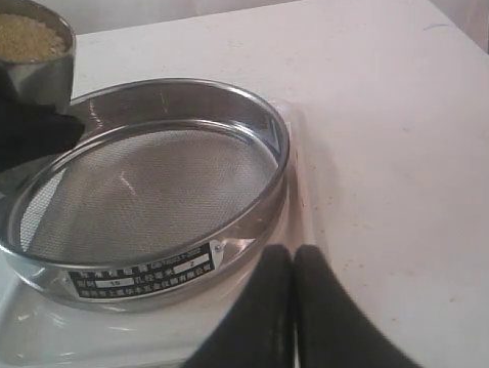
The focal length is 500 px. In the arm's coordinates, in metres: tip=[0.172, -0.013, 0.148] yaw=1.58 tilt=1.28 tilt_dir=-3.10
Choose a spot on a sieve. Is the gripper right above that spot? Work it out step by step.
Sieve: at (162, 275)
Going straight down, the gripper lands: below the picture
Error right in the picture ≈ -0.081 m
Error up in the picture ≈ 0.113 m
Picture right, in the arm's axes = (cos(yaw), sin(yaw)) = (cos(1.58), sin(1.58)) = (-0.009, 1.000)
Picture up, in the arm's axes = (-sin(yaw), cos(yaw)) = (-1.000, -0.009)
Move = error right × picture right + error up × picture up = -0.081 × (-0.009, 1.000) + 0.113 × (-1.000, -0.009) = (-0.112, -0.082) m
New position = tip + move = (0.172, -0.013) + (-0.112, -0.082) = (0.060, -0.095) m
Length of the move = √((-0.112)² + (-0.082)²) = 0.139 m
Lined up (within 0.02 m)? 0.139 ≥ 0.02, so no
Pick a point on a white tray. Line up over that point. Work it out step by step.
White tray: at (80, 349)
Going straight down, the gripper lands: below the picture
Error right in the picture ≈ -0.132 m
Error up in the picture ≈ 0.091 m
Picture right, in the arm's axes = (cos(yaw), sin(yaw)) = (cos(1.58), sin(1.58)) = (-0.009, 1.000)
Picture up, in the arm's axes = (-sin(yaw), cos(yaw)) = (-1.000, -0.009)
Move = error right × picture right + error up × picture up = -0.132 × (-0.009, 1.000) + 0.091 × (-1.000, -0.009) = (-0.090, -0.133) m
New position = tip + move = (0.172, -0.013) + (-0.090, -0.133) = (0.082, -0.146) m
Length of the move = √((-0.090)² + (-0.133)²) = 0.161 m
Lined up before moving (within 0.02 m)? 0.161 ≥ 0.02, so no
